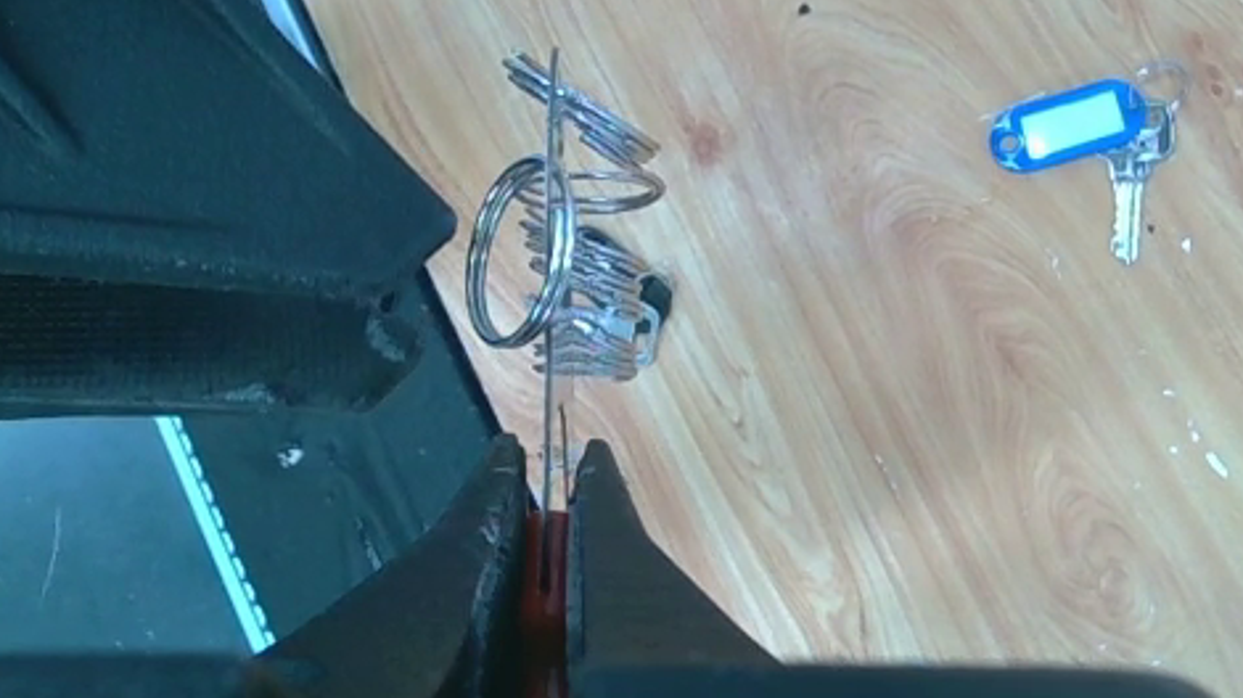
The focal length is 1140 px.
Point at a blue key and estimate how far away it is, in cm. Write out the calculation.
Location: (1067, 125)
Edge pixels: (990, 147), (1145, 105)
Size in the image = sqrt((1145 - 990)**2 + (147 - 105)**2) = 161 px
Actual size ~ 4.9 cm
Depth = focal length * actual size / size in the image = 1140 * 4.9 / 161 = 34.7 cm
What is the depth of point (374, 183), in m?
0.113
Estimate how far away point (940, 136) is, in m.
0.385
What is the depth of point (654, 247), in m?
0.411
